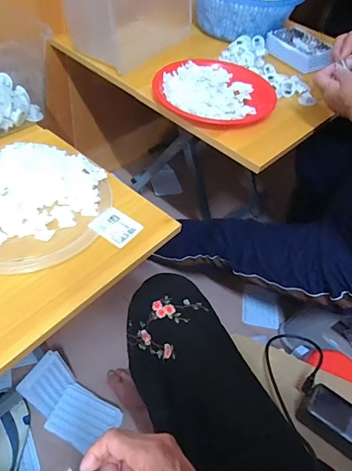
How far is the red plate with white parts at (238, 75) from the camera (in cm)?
70.6
